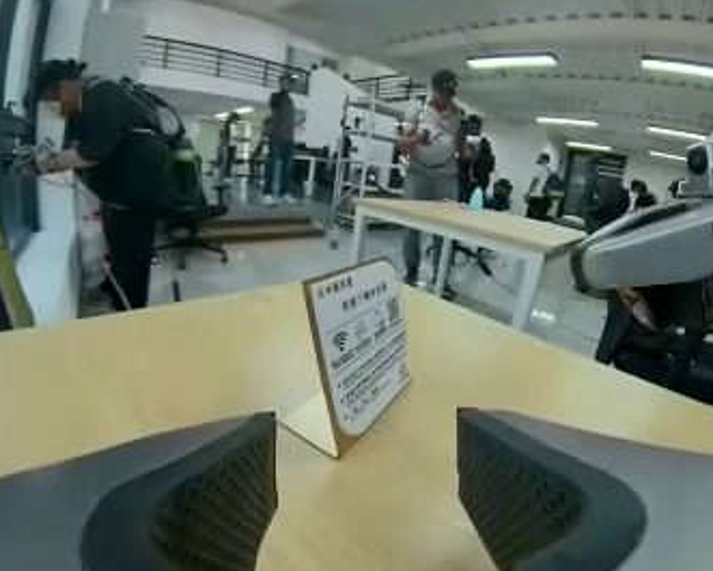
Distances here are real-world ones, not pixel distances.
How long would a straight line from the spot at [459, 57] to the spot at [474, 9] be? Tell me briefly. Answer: My estimate is 1.13 metres.
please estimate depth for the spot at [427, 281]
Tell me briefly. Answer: Depth: 2.80 metres.
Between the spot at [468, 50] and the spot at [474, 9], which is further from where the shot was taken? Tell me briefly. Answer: It would be the spot at [468, 50].
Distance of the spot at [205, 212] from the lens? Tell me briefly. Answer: Roughly 2.51 metres.
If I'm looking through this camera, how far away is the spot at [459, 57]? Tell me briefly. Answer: Somewhere near 3.74 metres.
